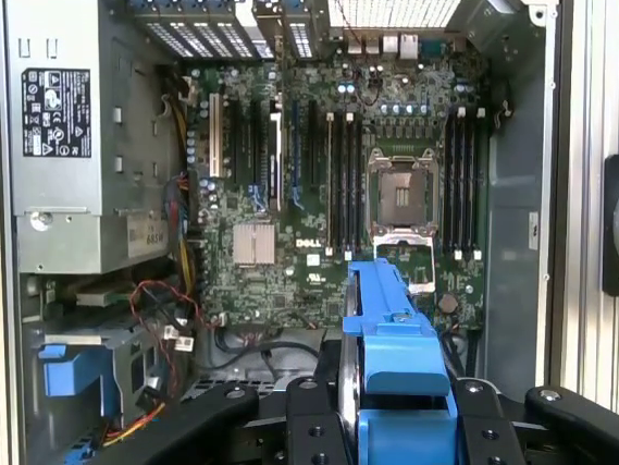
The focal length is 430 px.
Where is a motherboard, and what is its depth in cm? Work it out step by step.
Pixel: (322, 176)
Endpoints: (337, 49), (337, 325)
Span in the image = 325 - 49 = 276 px
Real span ≈ 29.4 cm
Distance from the camera = focal length × real span / span in the image = 430 × 29.4 / 276 = 45.8 cm
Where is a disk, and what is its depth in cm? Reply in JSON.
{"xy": [349, 379], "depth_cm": 10.7}
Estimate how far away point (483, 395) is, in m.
0.097
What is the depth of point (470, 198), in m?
0.456
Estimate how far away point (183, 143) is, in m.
0.450
